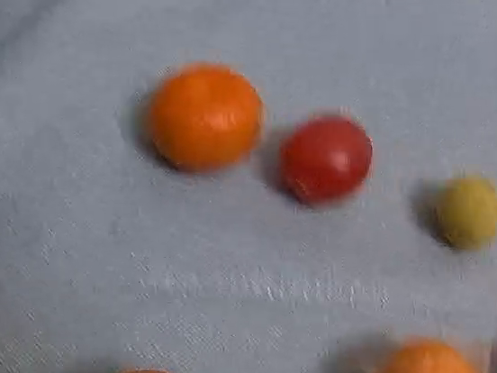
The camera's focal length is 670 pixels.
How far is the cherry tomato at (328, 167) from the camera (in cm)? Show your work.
Physical size ≈ 2.8 cm
Edge pixels: (312, 118), (338, 197)
Apparent size = √((338 - 312)² + (197 - 118)²) = 83 px
Distance from the camera = focal length × physical size / apparent size = 670 × 2.8 / 83 = 22.6 cm
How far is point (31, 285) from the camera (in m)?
0.211
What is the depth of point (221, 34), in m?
0.262
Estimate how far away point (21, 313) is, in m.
0.207
